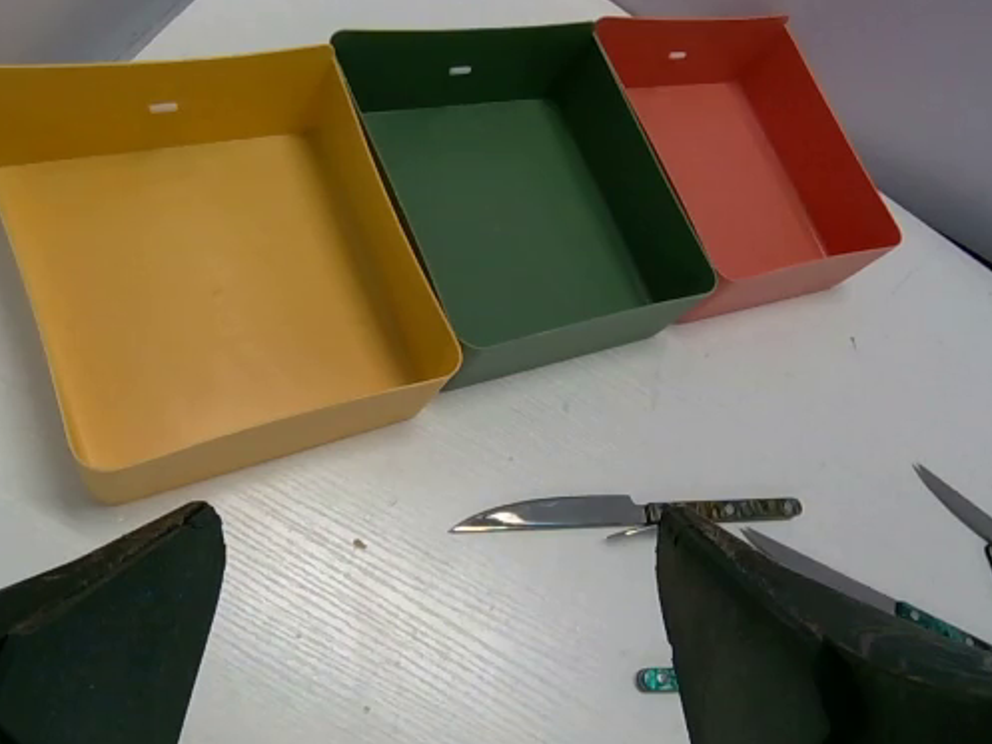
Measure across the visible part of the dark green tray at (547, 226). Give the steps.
Physical span ≈ 20.5 cm
Edge pixels: (479, 31), (588, 350)
Apparent span = √((588 − 479)² + (350 − 31)²) = 337 px
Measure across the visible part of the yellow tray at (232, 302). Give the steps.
Physical span ≈ 18.4 cm
Edge pixels: (29, 292), (379, 181)
Apparent span = √((379 − 29)² + (292 − 181)²) = 367 px
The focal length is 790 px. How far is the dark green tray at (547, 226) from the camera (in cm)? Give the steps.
Depth = focal length × physical span / apparent span = 790 × 20.5 / 337 = 48.1 cm
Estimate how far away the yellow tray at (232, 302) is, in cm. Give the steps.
Depth = focal length × physical span / apparent span = 790 × 18.4 / 367 = 39.6 cm
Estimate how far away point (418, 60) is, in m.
0.468
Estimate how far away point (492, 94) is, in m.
0.528
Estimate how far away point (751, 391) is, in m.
0.528
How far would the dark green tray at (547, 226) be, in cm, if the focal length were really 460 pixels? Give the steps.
Depth = focal length × physical span / apparent span = 460 × 20.5 / 337 = 28.0 cm
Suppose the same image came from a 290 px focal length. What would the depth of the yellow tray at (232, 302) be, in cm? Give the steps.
Depth = focal length × physical span / apparent span = 290 × 18.4 / 367 = 14.5 cm
